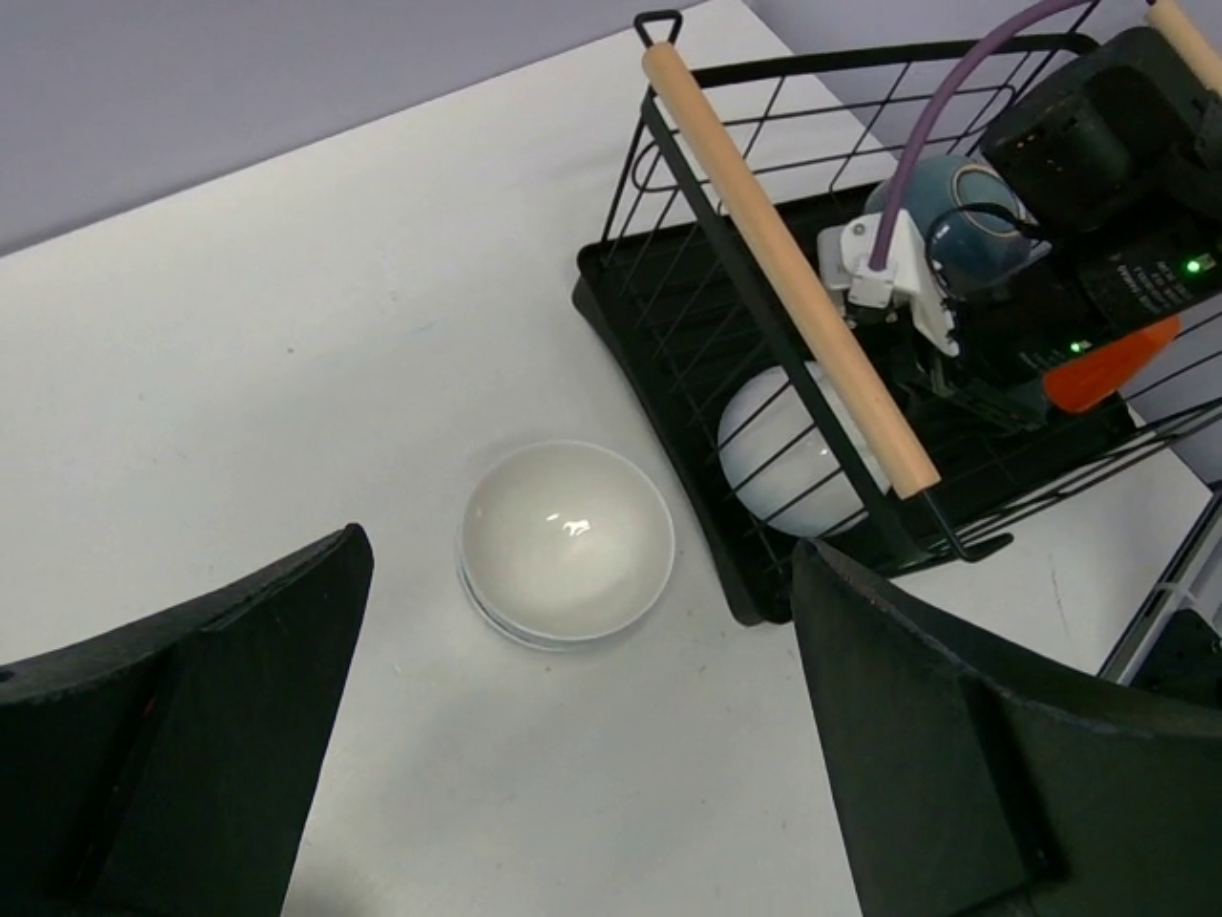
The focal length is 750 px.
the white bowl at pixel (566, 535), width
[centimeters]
11.8 cm
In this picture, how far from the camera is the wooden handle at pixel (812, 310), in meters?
0.328 m
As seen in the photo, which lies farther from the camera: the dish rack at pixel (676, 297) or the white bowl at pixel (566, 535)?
The dish rack
